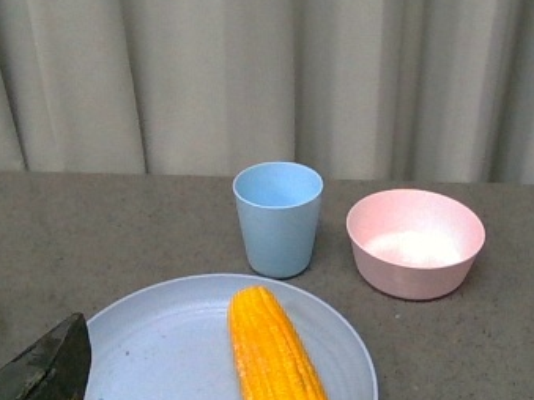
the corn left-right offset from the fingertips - left 0.9 centimeters
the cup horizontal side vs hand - left
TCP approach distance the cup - 35.7 centimeters
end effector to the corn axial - 20.0 centimeters
